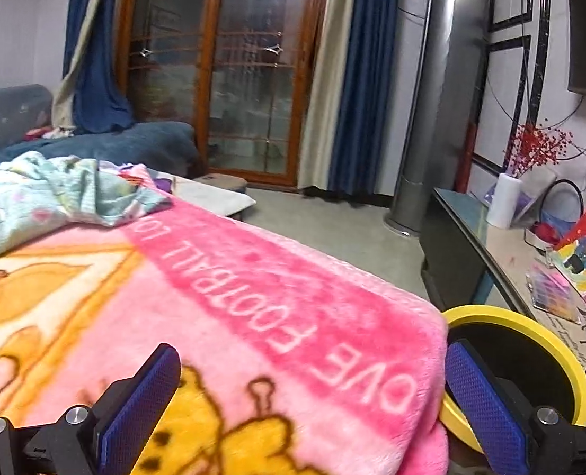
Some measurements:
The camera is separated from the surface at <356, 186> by 225 cm.
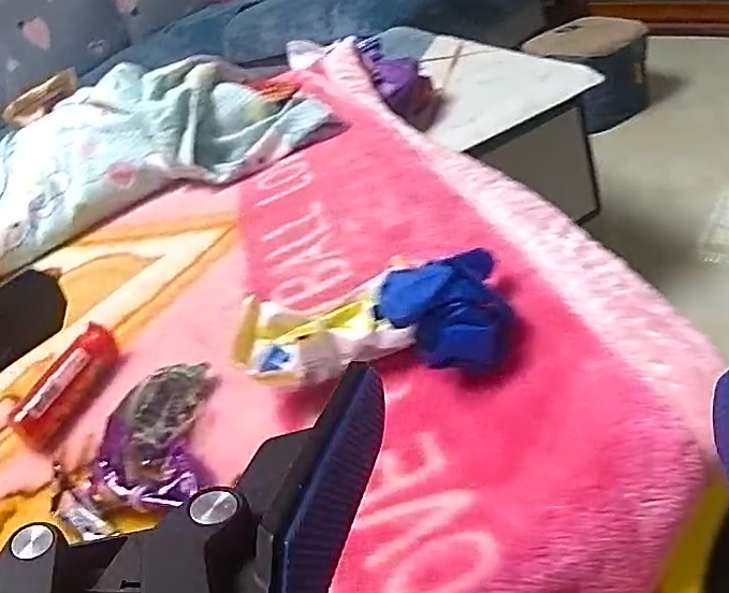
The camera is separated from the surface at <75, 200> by 65 cm.
